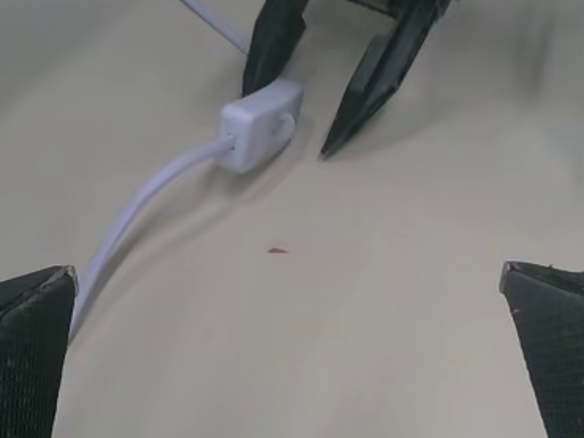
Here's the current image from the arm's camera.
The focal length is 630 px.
Prompt: The surface at (x=573, y=434) is how far from the camera? Use inches. Tell me briefly.
Response: The z-distance from the camera to the surface at (x=573, y=434) is 3.3 inches.

Prompt: Depth reading at the surface at (x=290, y=312)? Use inches. Tell me briefly.
Response: The camera is separated from the surface at (x=290, y=312) by 8.5 inches.

Prompt: Check whether the distance from the camera to the surface at (x=290, y=302) exceeds 10 inches.
Response: no

